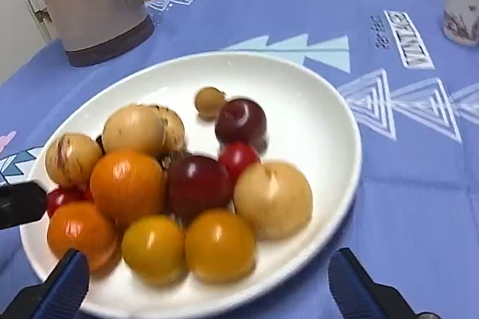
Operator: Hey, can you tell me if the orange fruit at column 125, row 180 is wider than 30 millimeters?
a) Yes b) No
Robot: a) Yes
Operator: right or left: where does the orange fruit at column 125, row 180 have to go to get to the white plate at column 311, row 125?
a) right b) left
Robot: a) right
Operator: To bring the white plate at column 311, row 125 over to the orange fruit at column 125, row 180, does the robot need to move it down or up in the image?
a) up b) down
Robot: b) down
